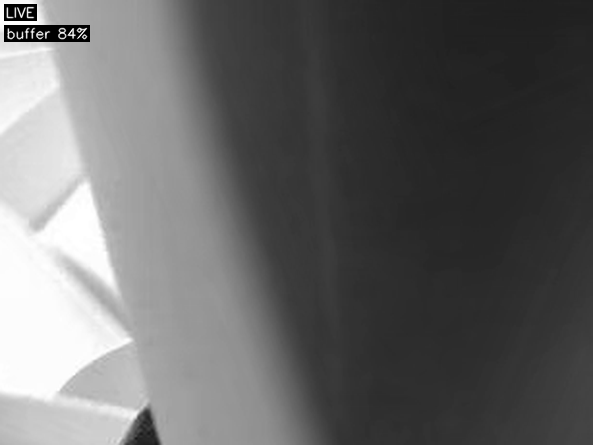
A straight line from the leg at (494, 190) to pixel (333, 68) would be 0.01 meters long.
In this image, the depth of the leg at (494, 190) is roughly 0.05 meters.
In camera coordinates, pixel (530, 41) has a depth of 0.04 meters.
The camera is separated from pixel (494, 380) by 0.05 meters.
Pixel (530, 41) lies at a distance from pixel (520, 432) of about 0.03 meters.
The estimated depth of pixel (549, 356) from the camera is 0.05 meters.
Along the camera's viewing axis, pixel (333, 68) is 0.05 meters out.
